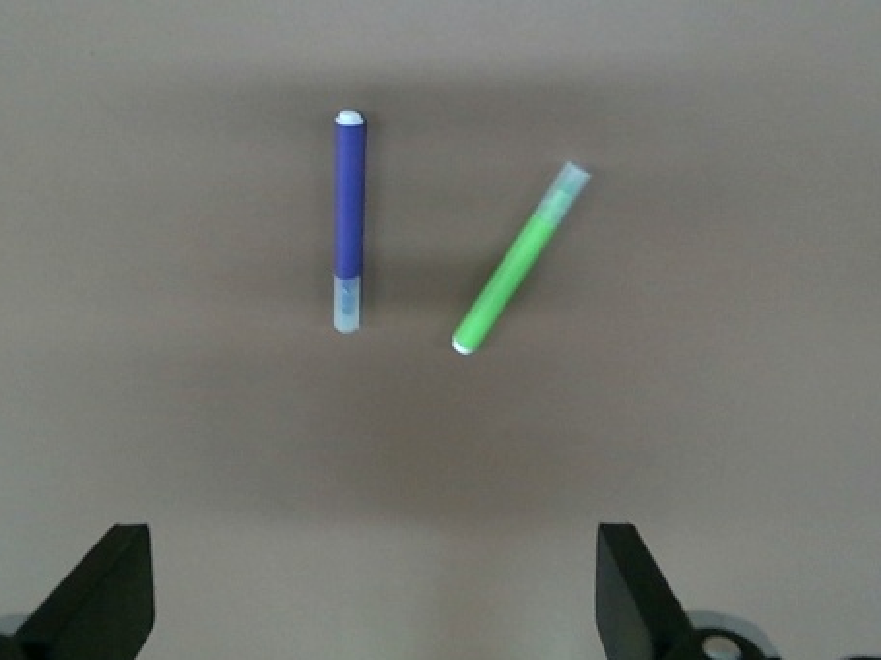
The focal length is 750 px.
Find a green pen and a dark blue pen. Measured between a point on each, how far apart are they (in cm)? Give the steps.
Green pen: pixel (561, 195), depth ≈ 42.1 cm
Dark blue pen: pixel (350, 127), depth ≈ 40.8 cm
Difference across the image ≈ 12.2 cm
Depth difference = 42.1 - 40.8 = 1.3 cm
Straight-line distance = sqrt(difference across the image^2 + depth difference^2) = sqrt(12.2^2 + 1.3^2) = 12.3 cm
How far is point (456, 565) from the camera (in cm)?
53.2
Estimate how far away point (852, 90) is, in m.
0.397
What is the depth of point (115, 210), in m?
0.444
